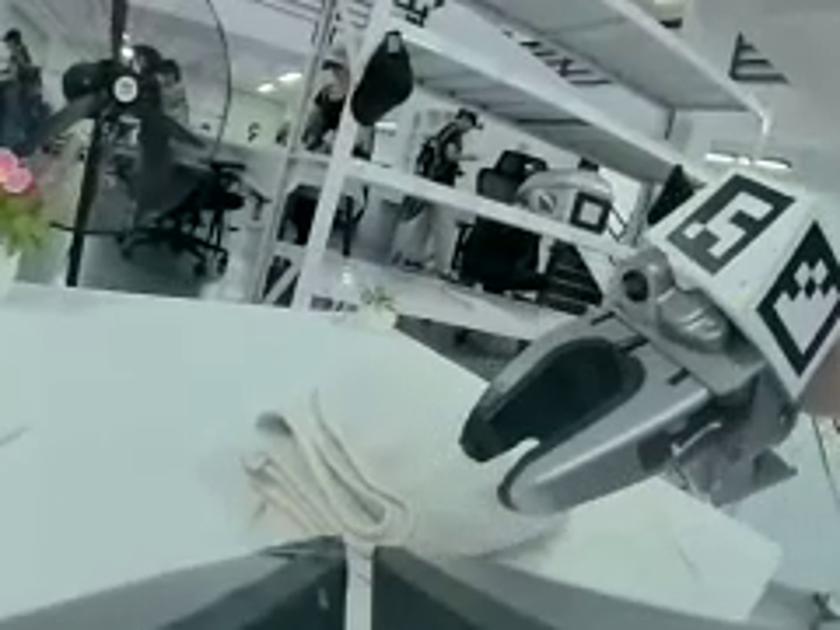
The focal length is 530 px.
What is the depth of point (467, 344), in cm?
290.3
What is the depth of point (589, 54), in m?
2.236
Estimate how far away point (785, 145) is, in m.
4.689
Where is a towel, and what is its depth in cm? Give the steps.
Position in the image: (330, 467)
Edges: (260, 426), (517, 546)
Apparent size = √((517 − 260)² + (546 − 426)²) = 284 px
Physical size ≈ 22.0 cm
Depth = focal length × physical size / apparent size = 530 × 22.0 / 284 = 41.1 cm
